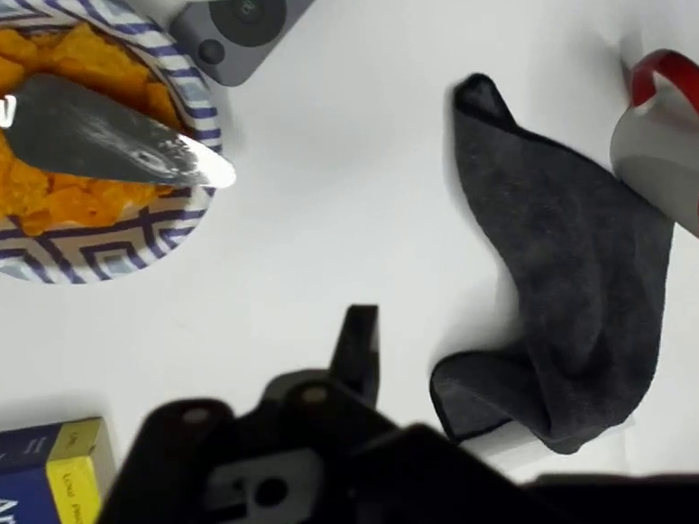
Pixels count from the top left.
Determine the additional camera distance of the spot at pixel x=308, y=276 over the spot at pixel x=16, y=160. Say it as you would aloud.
seven centimetres
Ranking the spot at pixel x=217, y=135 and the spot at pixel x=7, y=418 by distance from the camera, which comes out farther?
the spot at pixel x=7, y=418
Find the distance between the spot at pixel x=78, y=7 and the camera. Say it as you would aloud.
thirty-two centimetres
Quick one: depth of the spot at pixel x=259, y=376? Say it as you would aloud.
forty-six centimetres
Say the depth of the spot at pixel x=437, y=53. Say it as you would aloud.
thirty-nine centimetres
